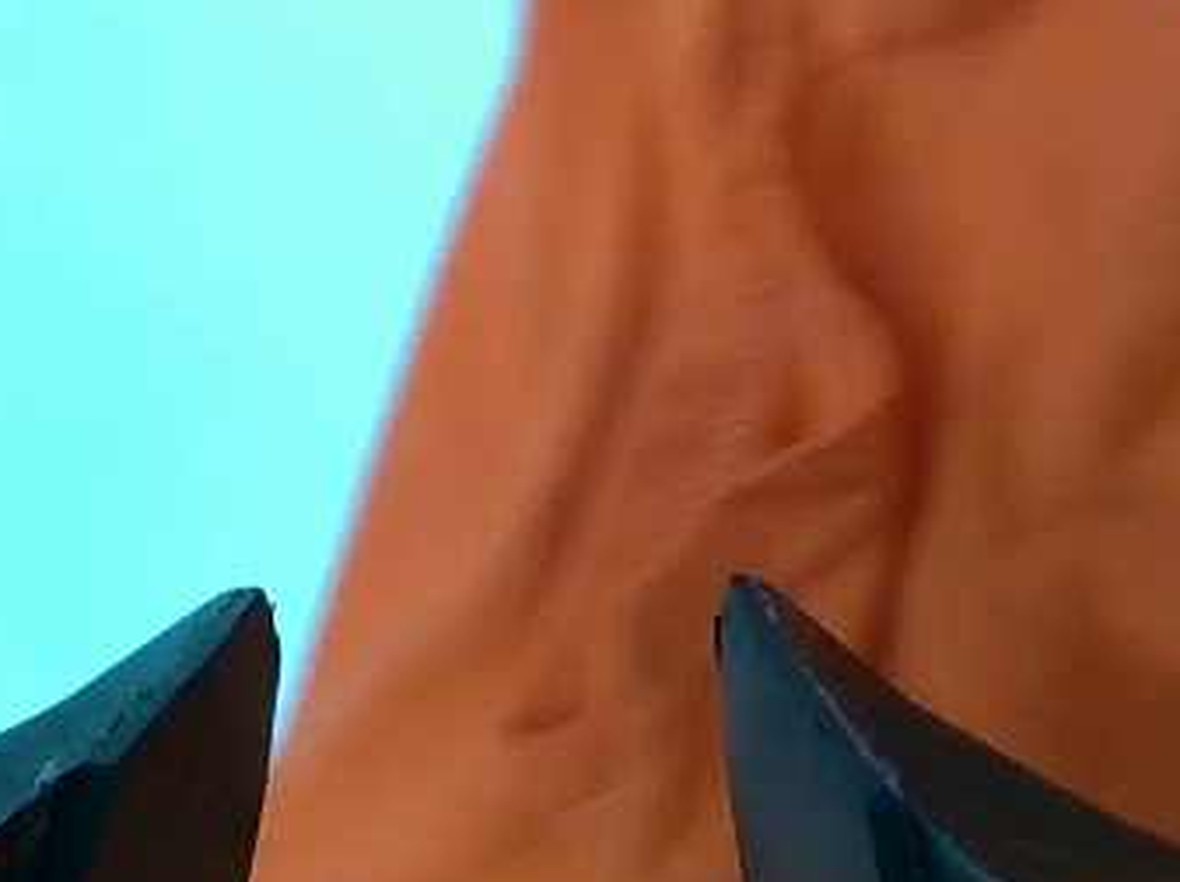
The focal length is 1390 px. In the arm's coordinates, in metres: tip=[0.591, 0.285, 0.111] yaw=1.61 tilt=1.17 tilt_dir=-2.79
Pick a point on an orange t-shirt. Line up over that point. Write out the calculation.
Orange t-shirt: at (1164, 358)
Spot straight below the gripper: (775, 630)
Error right in the image ~ 0.057 m
Error up in the image ~ 0.032 m
Image right, in the arm's axes = (cos(yaw), sin(yaw)) = (cos(1.61), sin(1.61)) = (-0.039, 0.999)
Image up, in the arm's axes = (-sin(yaw), cos(yaw)) = (-0.999, -0.039)
Move = error right * image right + error up * image up = 0.057 * (-0.039, 0.999) + 0.032 * (-0.999, -0.039) = (-0.034, 0.056) m
Goal = tip + move = (0.591, 0.285) + (-0.034, 0.056) = (0.557, 0.341) m
Length of the move = sqrt((-0.034)**2 + 0.056**2) = 0.066 m
Already lined up (within 0.02 m)? 0.066 >= 0.02, so no
